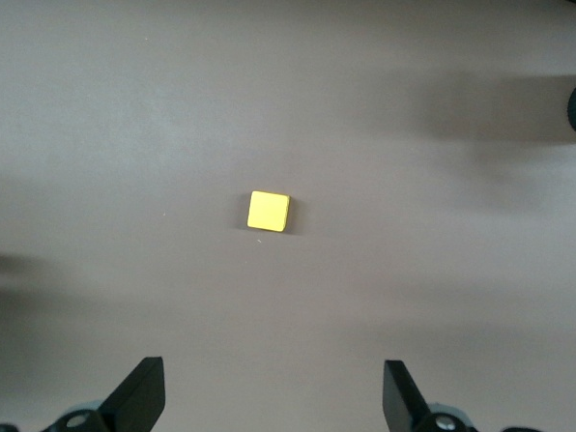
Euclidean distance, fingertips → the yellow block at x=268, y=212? 14.3 in.
